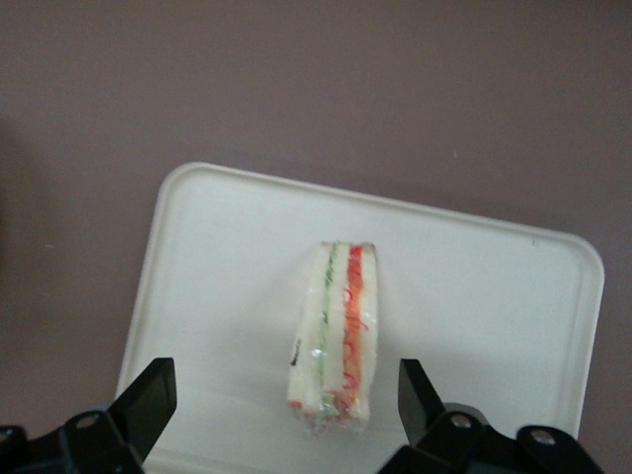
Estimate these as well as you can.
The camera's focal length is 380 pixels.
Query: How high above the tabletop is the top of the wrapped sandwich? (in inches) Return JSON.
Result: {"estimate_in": 2.4}
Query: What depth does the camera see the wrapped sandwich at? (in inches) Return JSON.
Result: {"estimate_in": 10.6}
